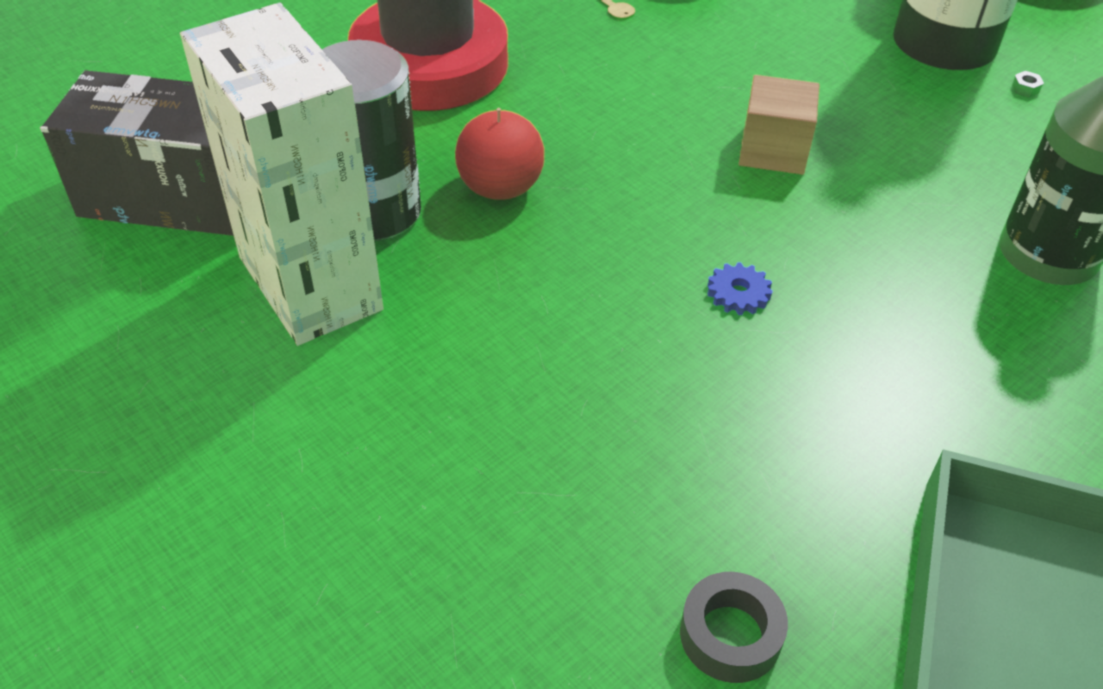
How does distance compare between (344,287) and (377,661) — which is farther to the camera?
(344,287)

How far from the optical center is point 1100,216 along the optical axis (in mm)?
697

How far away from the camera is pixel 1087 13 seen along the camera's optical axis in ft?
3.196

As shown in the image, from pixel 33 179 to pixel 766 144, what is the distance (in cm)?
53.4

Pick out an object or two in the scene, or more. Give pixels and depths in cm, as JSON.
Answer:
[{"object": "nut", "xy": [1027, 84], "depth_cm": 88.1}]

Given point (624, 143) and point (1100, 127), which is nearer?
point (1100, 127)

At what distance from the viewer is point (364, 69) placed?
2.256 feet

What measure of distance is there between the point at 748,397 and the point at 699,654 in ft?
0.599

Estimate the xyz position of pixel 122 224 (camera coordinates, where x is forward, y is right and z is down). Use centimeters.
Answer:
(76.9, -30.0, -8.4)

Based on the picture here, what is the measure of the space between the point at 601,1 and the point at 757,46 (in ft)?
0.481

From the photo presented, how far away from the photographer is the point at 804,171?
81.4 cm

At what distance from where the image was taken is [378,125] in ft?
2.258

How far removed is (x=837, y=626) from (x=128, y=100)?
1.822 ft

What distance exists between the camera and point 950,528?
0.608m

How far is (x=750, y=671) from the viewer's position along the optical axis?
0.540 meters

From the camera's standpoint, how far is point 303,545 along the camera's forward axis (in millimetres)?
598

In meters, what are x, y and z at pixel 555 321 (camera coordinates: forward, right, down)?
(0.713, 0.003, -0.015)

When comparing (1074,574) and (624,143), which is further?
(624,143)
